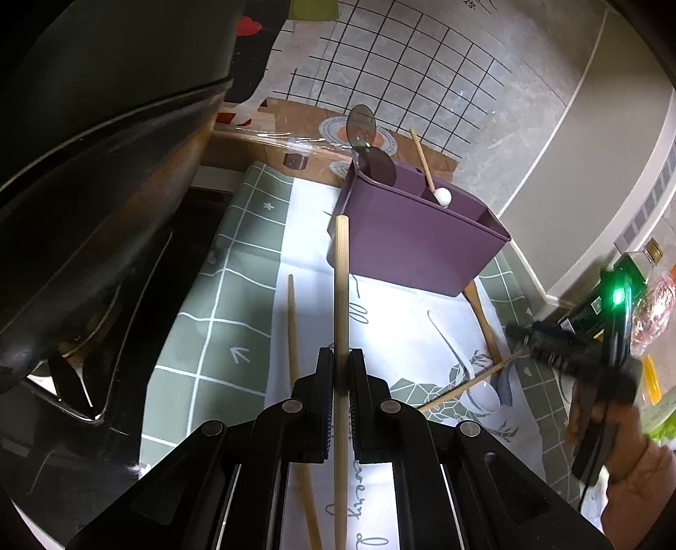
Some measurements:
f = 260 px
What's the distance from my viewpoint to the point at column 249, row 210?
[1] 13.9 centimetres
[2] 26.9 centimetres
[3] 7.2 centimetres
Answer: 2
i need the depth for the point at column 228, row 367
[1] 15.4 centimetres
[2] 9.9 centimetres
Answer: 1
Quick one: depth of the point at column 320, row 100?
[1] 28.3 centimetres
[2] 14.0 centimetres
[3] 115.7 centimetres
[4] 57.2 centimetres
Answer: 1
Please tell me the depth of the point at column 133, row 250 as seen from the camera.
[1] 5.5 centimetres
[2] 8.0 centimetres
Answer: 2
